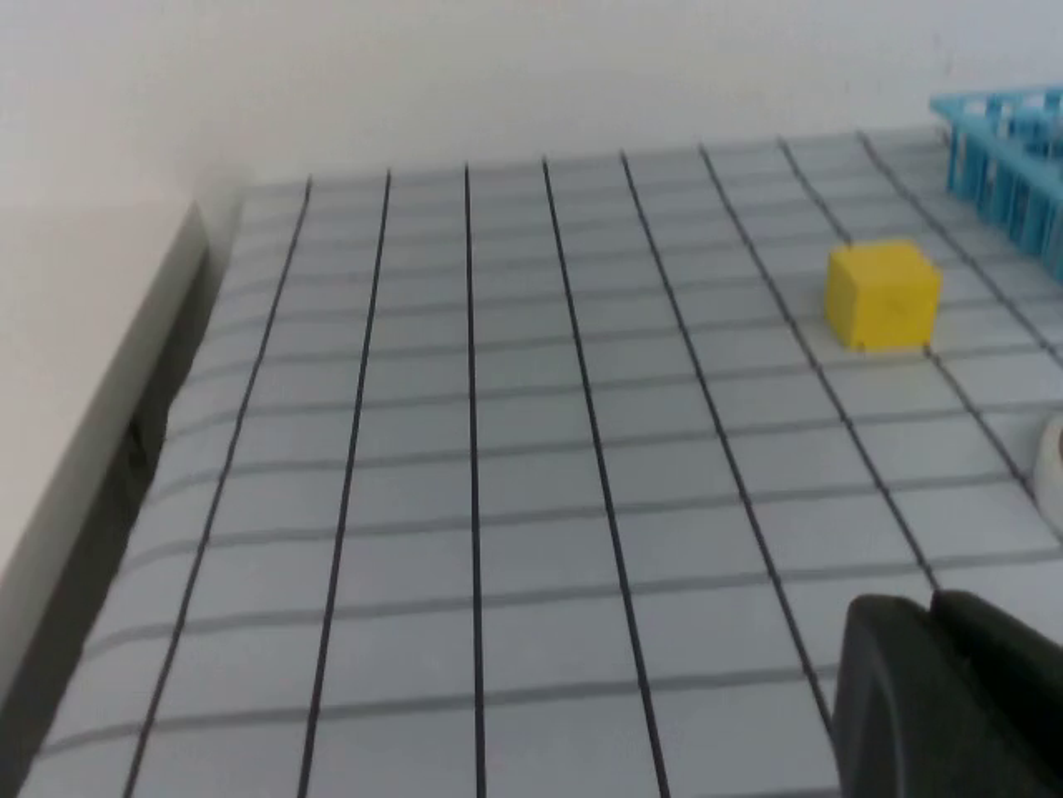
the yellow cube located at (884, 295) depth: 42.7 centimeters
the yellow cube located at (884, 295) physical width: 4.9 centimeters
